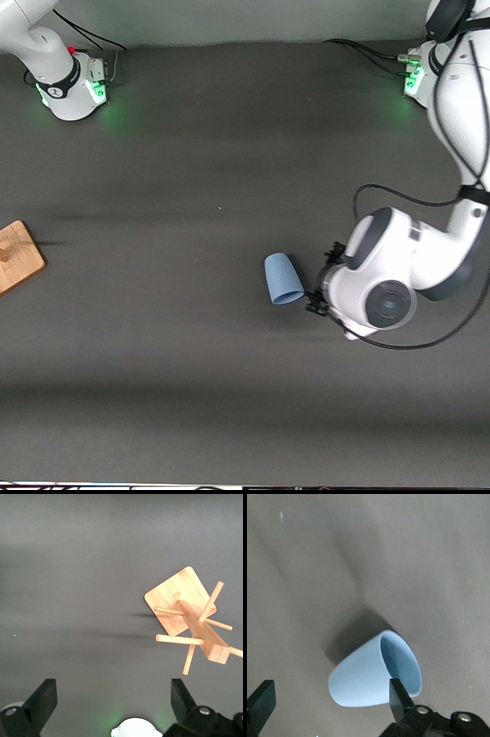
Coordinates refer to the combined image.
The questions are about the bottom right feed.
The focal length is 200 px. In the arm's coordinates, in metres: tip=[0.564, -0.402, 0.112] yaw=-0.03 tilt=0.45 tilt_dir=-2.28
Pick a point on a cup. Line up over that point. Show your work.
Cup: pixel (370, 671)
Spot straight below the gripper: (361, 629)
Gap right in the picture ≈ 0.022 m
Gap up in the picture ≈ -0.014 m
Picture right, in the arm's axes = (cos(yaw), sin(yaw)) = (cos(-0.03), sin(-0.03)) = (1.000, -0.030)
Picture up, in the arm's axes = (-sin(yaw), cos(yaw)) = (0.030, 1.000)
Move = gap right × picture right + gap up × picture up = 0.022 × (1.000, -0.030) + (-0.014) × (0.030, 1.000) = (0.022, -0.015) m
Goal = tip + move = (0.564, -0.402) + (0.022, -0.015) = (0.586, -0.417) m
Distance to move = √(0.022² + (-0.015)²) = 0.027 m
Lined up before moving (within 0.02 m)? 0.027 ≥ 0.02, so no
